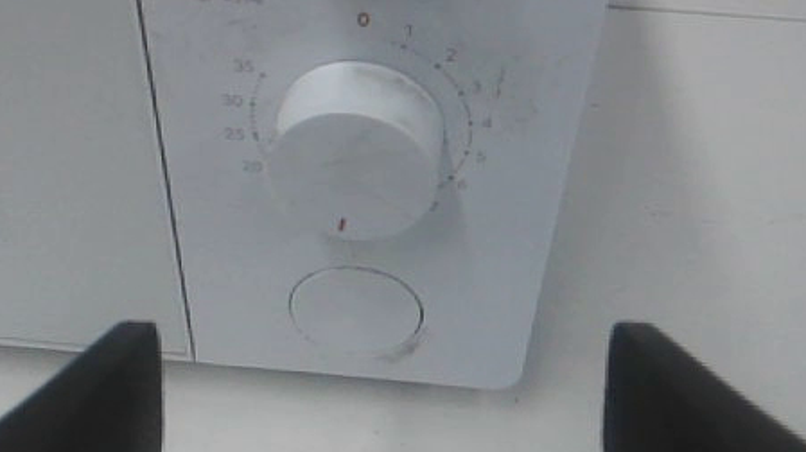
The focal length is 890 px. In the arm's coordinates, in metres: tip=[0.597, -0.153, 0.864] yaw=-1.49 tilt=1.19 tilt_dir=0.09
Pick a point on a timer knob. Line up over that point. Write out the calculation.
Timer knob: at (354, 144)
Where the gripper would land: below the picture
Gap right in the picture ≈ -0.006 m
Gap up in the picture ≈ 0.067 m
Picture right, in the arm's axes = (cos(yaw), sin(yaw)) = (cos(-1.49), sin(-1.49)) = (0.081, -0.997)
Picture up, in the arm's axes = (-sin(yaw), cos(yaw)) = (0.997, 0.081)
Move = gap right * picture right + gap up * picture up = -0.006 * (0.081, -0.997) + 0.067 * (0.997, 0.081) = (0.066, 0.011) m
New position = tip + move = (0.597, -0.153) + (0.066, 0.011) = (0.663, -0.142) m
Distance to move = sqrt(0.066^2 + 0.011^2) = 0.067 m
Lined up before moving (within 0.02 m)? 0.067 >= 0.02, so no
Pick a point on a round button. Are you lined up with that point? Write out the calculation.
Round button: at (354, 311)
Where the gripper would land: below the picture
Gap right in the picture ≈ -0.007 m
Gap up in the picture ≈ 0.079 m
Picture right, in the arm's axes = (cos(yaw), sin(yaw)) = (cos(-1.49), sin(-1.49)) = (0.081, -0.997)
Picture up, in the arm's axes = (-sin(yaw), cos(yaw)) = (0.997, 0.081)
Move = gap right * picture right + gap up * picture up = -0.007 * (0.081, -0.997) + 0.079 * (0.997, 0.081) = (0.078, 0.013) m
New position = tip + move = (0.597, -0.153) + (0.078, 0.013) = (0.675, -0.140) m
Distance to move = sqrt(0.078^2 + 0.013^2) = 0.079 m
Lined up (within 0.02 m)? 0.079 >= 0.02, so no
